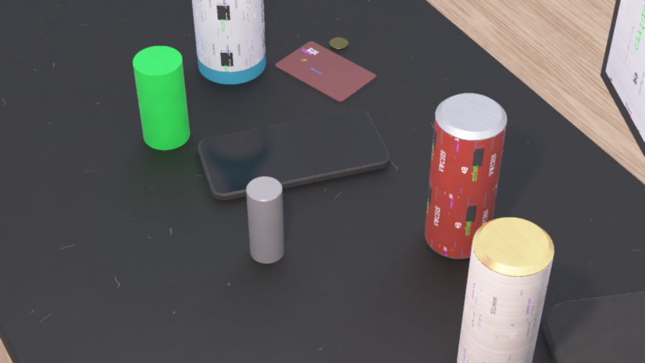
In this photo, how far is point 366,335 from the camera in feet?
2.79

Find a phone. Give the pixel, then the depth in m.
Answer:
(293, 153), 0.988 m

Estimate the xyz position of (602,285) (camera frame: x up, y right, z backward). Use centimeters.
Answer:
(-8.2, 22.0, -88.6)

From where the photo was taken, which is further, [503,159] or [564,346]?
[503,159]

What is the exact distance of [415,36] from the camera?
112.9 cm

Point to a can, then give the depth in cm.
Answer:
(504, 292), 73.0 cm

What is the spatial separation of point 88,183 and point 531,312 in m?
0.42

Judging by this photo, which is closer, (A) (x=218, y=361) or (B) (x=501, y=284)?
(B) (x=501, y=284)

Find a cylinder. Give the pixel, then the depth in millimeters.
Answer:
[162,97], 963 millimeters

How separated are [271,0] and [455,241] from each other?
0.40m

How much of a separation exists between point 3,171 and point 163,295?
0.691 ft

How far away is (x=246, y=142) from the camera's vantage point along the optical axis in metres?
1.00

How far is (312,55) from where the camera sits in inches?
43.46

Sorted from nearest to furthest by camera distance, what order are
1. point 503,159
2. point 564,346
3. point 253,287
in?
point 564,346 → point 253,287 → point 503,159

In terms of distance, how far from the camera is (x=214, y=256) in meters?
0.91

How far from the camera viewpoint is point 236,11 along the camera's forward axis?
1017mm

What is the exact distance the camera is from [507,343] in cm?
76.5

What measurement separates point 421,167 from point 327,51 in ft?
0.61

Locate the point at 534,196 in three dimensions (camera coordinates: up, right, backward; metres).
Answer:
(-0.013, 0.181, -0.960)

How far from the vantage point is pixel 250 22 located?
3.391 feet
